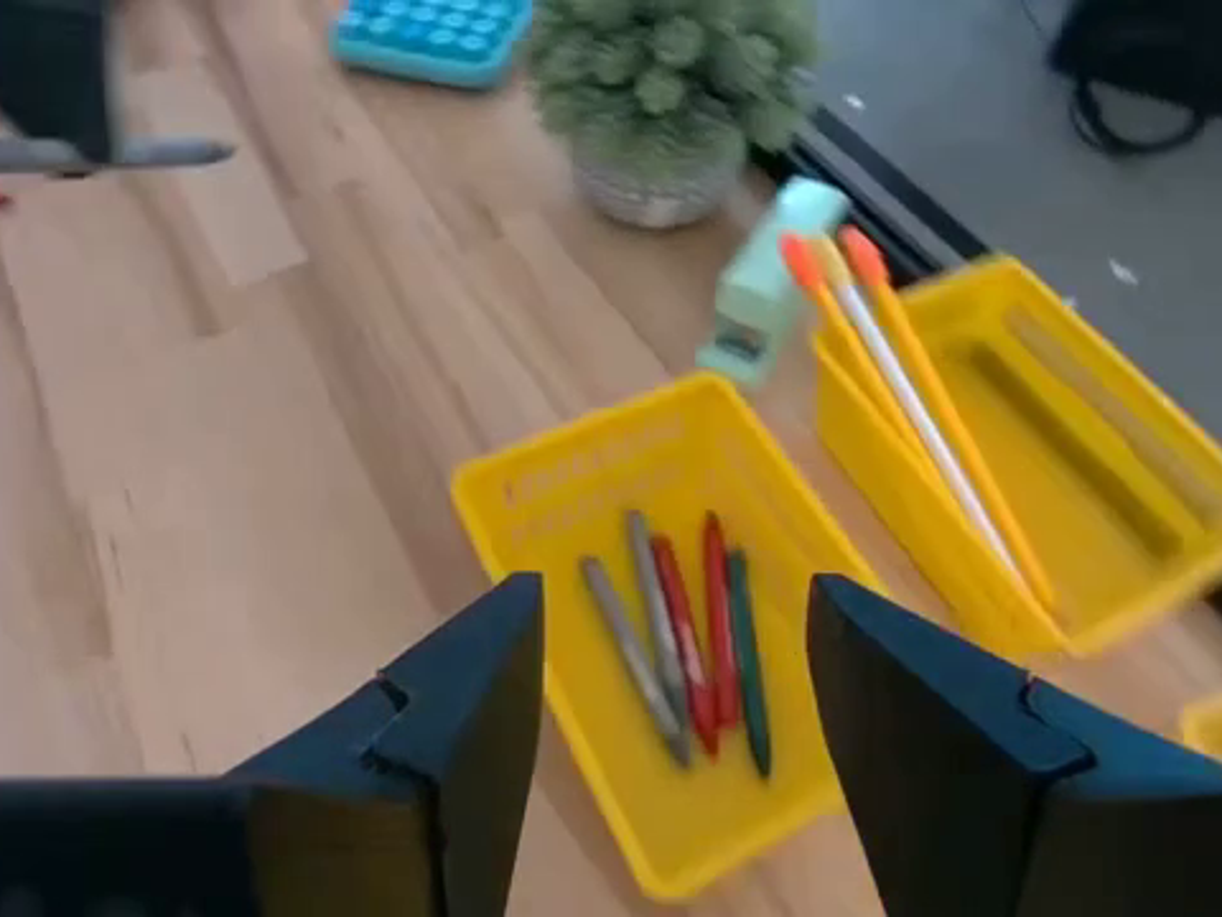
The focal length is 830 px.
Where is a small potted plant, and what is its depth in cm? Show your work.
Pixel: (668, 77)
Edges: (540, 113), (803, 113)
Span in pixels = 803 - 540 = 263 px
Physical span ≈ 11.9 cm
Depth = focal length · physical span / span in pixels = 830 · 11.9 / 263 = 37.6 cm
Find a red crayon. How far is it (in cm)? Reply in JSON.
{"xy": [701, 696], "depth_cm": 29.7}
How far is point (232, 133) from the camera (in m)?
0.475
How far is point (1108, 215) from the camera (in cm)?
172.1
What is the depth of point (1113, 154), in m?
1.836
